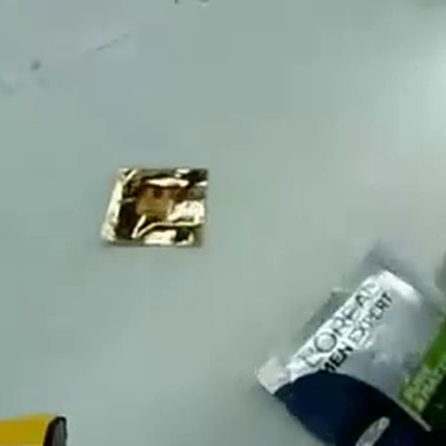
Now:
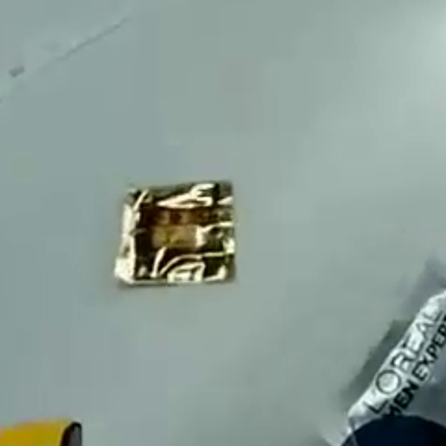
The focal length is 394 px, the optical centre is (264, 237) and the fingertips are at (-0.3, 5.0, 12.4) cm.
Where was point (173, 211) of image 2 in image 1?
[157, 187]
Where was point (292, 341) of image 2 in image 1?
[242, 299]
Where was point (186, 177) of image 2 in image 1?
[170, 164]
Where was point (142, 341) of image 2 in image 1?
[114, 295]
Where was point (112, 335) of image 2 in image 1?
[89, 292]
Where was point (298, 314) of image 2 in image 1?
[250, 278]
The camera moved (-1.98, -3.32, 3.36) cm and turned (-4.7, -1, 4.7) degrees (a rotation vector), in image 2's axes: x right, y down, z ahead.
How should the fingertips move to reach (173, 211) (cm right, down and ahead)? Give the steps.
In image 1: (157, 187)
Lens distortion: small
With the camera's turn undone = (157, 187) rotated by (4.7, 1, -4.7) degrees = (158, 163)
Disparity in y = 163 - 211 = -48 px
Pixels from centre = 163 - 237 = -74 px
Depth = (focal length * move down - pixels from centre * move ahead) / disparity = (394 * (-3.32) - (-74) * 3.36) / (-48) = (-1308.08 - (-248.64)) / (-48) = -1059.44 / (-48) = 22.1 cm
Right of the camera = (x - centre x) * depth / focal length = (173 - 264) * 22.1 / 394 = -5.1 cm
Down from the camera = (y - centre y) * depth / focal length = (211 - 237) * 22.1 / 394 = -1.5 cm
Offset = (right, down, depth) - fingertips = (-5.1, -1.5, 22.1) - (-0.3, 5.0, 12.4) = (-4.8, -6.5, 9.7) cm
Between the fingers? no
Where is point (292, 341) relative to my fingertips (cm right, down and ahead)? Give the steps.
In image 1: (242, 299)
Lens distortion: small
With the camera's turn undone = (242, 299) rotated by (4.7, 1, -4.7) degrees = (253, 268)
Disparity in y = 268 - 341 = -73 px
Pixels from centre = 268 - 237 = 31 px
Depth = (focal length * move down - pixels from centre * move ahead) / disparity = (394 * (-3.32) - 31 * 3.36) / (-73) = (-1308.08 - 104.16) / (-73) = -1412.24 / (-73) = 19.3 cm
Right of the camera = (x - centre x) * depth / focal length = (292 - 264) * 19.3 / 394 = 1.4 cm
Down from the camera = (y - centre y) * depth / focal length = (341 - 237) * 19.3 / 394 = 5.1 cm
Offset = (right, down, depth) - fingertips = (1.4, 5.1, 19.3) - (-0.3, 5.0, 12.4) = (1.7, 0.1, 6.9) cm
Between the fingers? no
